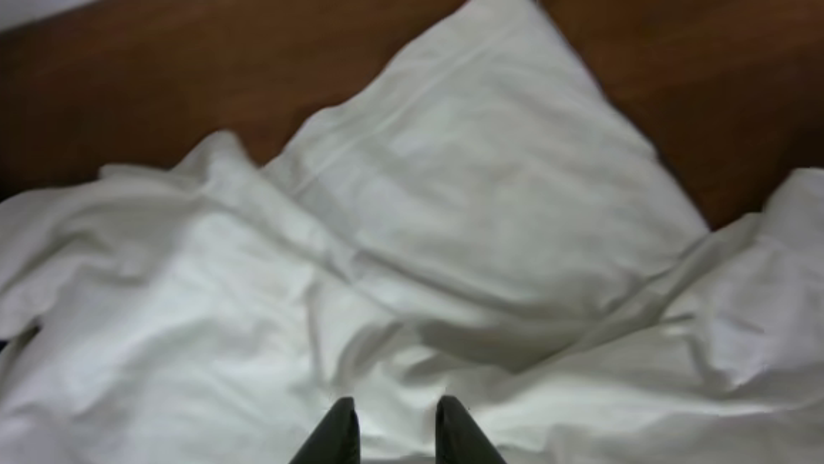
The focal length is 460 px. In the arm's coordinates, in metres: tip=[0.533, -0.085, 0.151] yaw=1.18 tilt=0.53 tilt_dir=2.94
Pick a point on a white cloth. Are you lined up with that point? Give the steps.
White cloth: at (464, 251)
Going straight down, the gripper lands at: (429, 339)
Gap right in the image ≈ 0.018 m
Gap up in the image ≈ 0.048 m
Image right, in the arm's axes = (cos(yaw), sin(yaw)) = (cos(1.18), sin(1.18)) = (0.381, 0.925)
Image up, in the arm's axes = (-sin(yaw), cos(yaw)) = (-0.925, 0.381)
Move = gap right × image right + gap up × image up = 0.018 × (0.381, 0.925) + 0.048 × (-0.925, 0.381) = (-0.038, 0.035) m
New position = tip + move = (0.533, -0.085) + (-0.038, 0.035) = (0.495, -0.050) m
Length of the move = √((-0.038)² + 0.035²) = 0.052 m
Lined up (within 0.02 m)? 0.052 ≥ 0.02, so no
